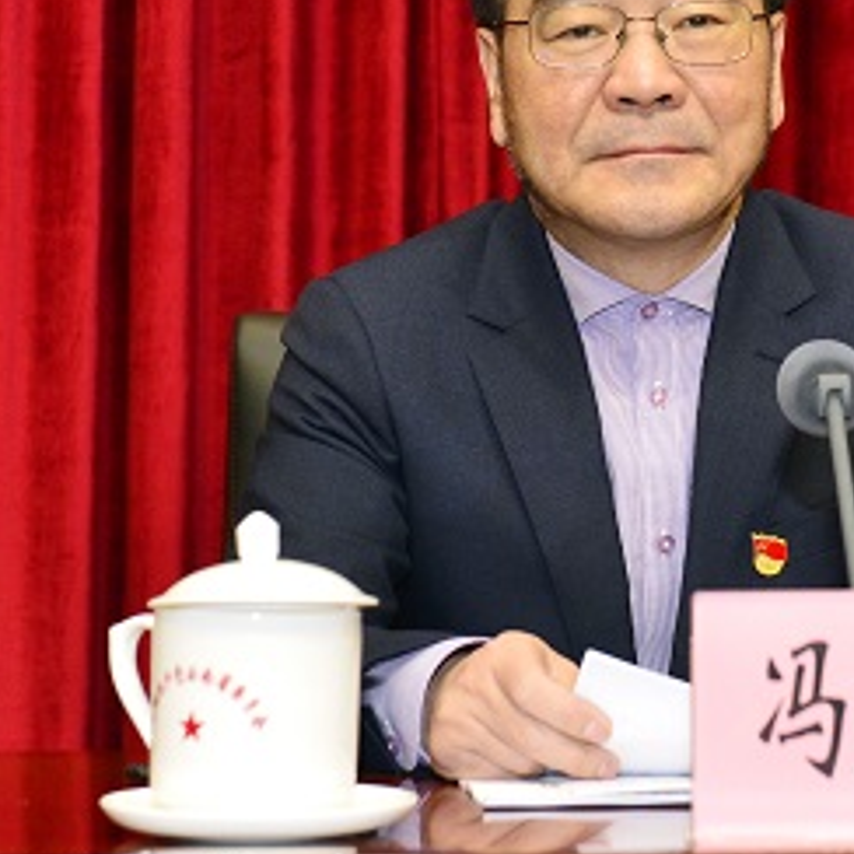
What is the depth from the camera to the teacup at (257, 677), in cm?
140.9
